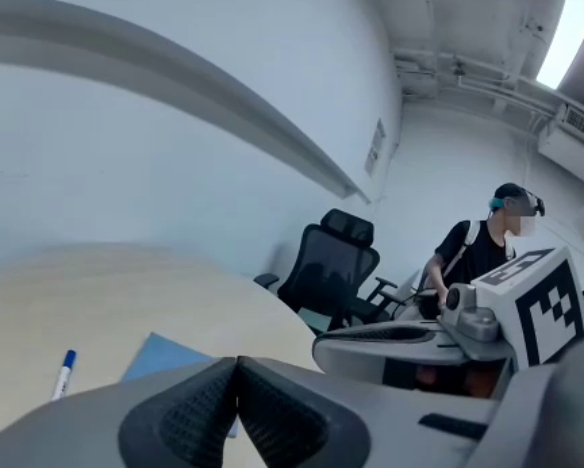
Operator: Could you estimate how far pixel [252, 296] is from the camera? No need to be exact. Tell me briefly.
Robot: 27 in or so.
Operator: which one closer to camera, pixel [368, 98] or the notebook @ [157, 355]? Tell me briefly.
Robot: The closer one is the notebook @ [157, 355].
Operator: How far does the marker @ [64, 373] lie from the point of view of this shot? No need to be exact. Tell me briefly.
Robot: It's 6 in away.
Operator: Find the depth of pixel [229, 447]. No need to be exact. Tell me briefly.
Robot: 8 in.
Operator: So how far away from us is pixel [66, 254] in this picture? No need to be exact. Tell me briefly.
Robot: Around 16 in.
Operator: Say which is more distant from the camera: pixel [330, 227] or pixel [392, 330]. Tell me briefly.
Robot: Pixel [330, 227] is further away.
